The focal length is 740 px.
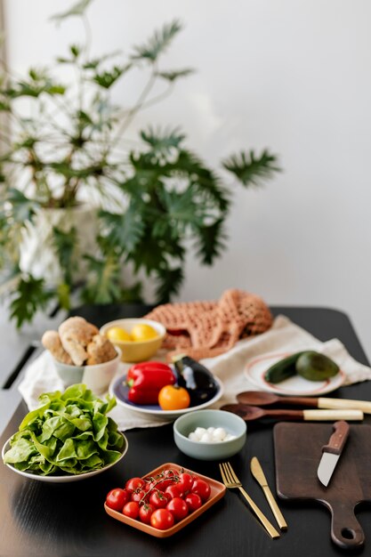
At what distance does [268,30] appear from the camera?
2.70m

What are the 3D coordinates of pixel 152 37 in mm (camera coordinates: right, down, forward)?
(-123, -901, 2762)

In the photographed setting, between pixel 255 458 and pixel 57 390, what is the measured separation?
386mm

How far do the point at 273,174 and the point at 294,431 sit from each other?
1.64m

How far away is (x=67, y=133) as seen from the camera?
8.66 ft

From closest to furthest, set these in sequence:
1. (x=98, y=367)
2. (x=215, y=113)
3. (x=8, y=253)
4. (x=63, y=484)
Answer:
(x=63, y=484)
(x=98, y=367)
(x=8, y=253)
(x=215, y=113)

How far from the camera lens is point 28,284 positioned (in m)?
2.17

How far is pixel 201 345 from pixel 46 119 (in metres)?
1.53

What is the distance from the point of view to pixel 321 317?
6.57ft

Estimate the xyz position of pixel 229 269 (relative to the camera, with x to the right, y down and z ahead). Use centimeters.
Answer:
(17, -4, 295)

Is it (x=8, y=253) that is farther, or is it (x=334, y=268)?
(x=334, y=268)

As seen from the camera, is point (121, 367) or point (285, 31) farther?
point (285, 31)

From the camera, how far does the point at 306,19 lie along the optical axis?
8.75ft

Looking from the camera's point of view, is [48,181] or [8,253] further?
[48,181]

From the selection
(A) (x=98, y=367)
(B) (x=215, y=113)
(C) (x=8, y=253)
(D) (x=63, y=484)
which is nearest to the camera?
(D) (x=63, y=484)

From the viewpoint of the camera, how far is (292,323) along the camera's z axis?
75.4 inches

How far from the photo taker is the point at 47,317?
89.4 inches

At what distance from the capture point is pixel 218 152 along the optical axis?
2.83 metres

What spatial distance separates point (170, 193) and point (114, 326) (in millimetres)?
599

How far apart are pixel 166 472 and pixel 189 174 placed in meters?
1.39

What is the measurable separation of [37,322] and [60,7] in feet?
4.21

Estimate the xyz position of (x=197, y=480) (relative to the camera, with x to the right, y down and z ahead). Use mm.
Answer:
(17, 294, 1075)

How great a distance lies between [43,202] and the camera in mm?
2418
